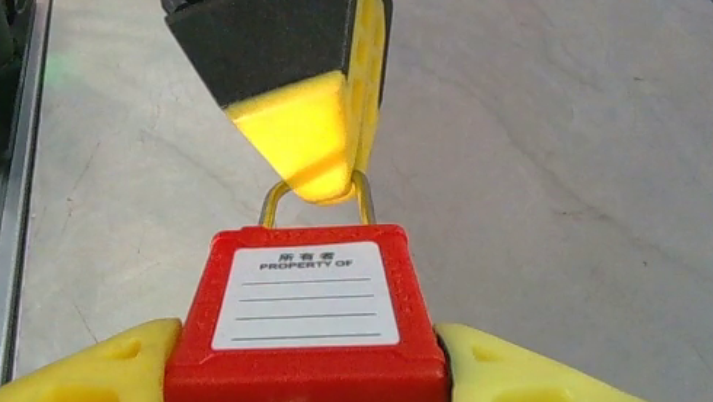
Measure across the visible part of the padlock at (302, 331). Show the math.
Physical size ≈ 3.6 cm
Opposite edges: (183, 333), (433, 330)
Size in pixels = sqrt((433 - 183)^2 + (333 - 330)^2) = 250 px
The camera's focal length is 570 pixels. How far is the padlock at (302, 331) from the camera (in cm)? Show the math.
Depth = focal length * physical size / size in pixels = 570 * 3.6 / 250 = 8.2 cm
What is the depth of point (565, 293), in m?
0.36
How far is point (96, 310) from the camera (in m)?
0.32
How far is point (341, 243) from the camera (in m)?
0.11
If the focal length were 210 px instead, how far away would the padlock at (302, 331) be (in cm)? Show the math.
Depth = focal length * physical size / size in pixels = 210 * 3.6 / 250 = 3.0 cm
